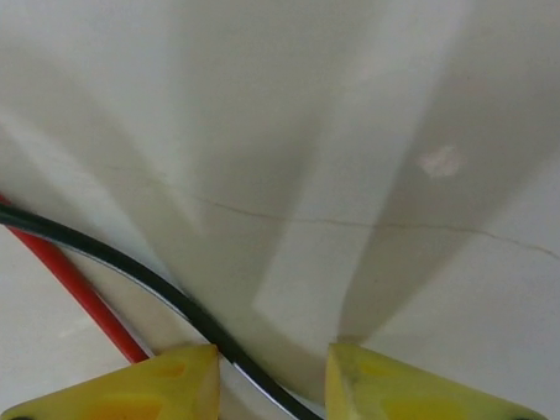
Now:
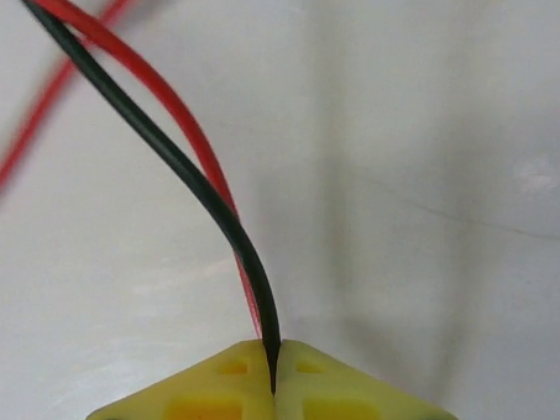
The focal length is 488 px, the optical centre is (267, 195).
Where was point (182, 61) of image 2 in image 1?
out of view
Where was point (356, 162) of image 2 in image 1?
[149, 164]
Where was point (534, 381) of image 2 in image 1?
hidden
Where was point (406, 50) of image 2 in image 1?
[175, 19]
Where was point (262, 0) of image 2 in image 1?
out of view
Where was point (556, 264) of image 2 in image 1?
[404, 254]
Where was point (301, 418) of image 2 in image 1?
on the gripper
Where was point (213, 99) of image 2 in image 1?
out of view
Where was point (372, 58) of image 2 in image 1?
[138, 34]
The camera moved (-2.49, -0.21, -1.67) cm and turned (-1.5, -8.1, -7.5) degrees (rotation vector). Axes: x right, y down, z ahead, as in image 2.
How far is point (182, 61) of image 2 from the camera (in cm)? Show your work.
Match in image 1: out of view, so can't triangulate
Depth: about 9.5 cm
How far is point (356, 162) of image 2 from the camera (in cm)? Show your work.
Match in image 1: (149, 164)
Lens distortion: small
Without the rotation = (149, 164) rotated by (1.5, 8.1, 7.5) degrees = (225, 142)
Disparity in x = 225 - 356 = -131 px
Pixels from centre = 225 - 267 = -42 px
Depth = (focal length * move right - pixels from centre * move ahead) / disparity = (488 * (-2.49) - (-42) * (-1.67)) / (-131) = (-1215.12 - 70.14) / (-131) = -1285.26 / (-131) = 9.8 cm
